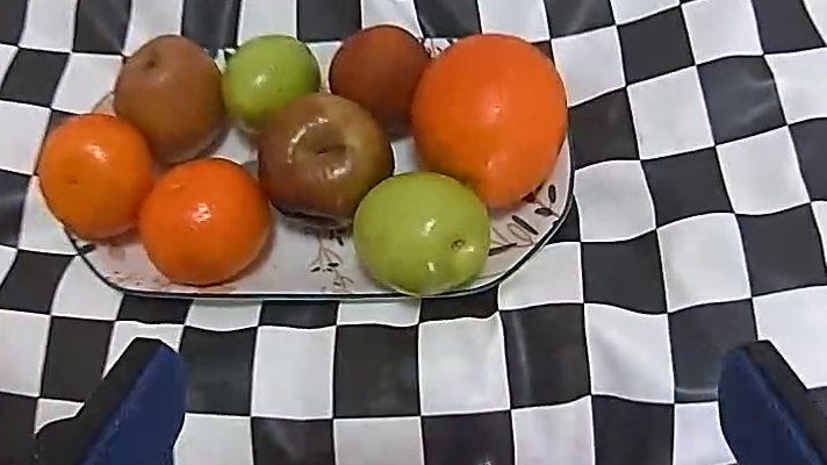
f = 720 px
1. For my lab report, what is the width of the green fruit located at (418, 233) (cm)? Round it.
6
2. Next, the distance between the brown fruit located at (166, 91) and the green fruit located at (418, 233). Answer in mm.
157
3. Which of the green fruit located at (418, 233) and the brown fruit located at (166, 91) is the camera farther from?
brown fruit
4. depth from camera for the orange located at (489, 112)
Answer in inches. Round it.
13
